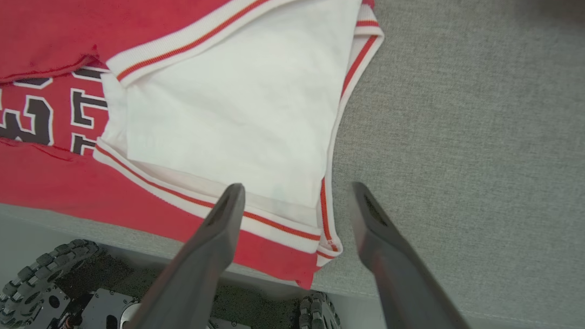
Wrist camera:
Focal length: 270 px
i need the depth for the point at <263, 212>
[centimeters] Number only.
17.5

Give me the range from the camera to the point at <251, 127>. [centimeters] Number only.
16.2

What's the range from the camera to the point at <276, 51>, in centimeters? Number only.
15.0

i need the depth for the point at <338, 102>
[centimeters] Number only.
15.6

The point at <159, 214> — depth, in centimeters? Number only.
18.8

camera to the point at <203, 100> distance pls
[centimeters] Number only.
16.3

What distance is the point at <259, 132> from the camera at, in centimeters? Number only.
16.2

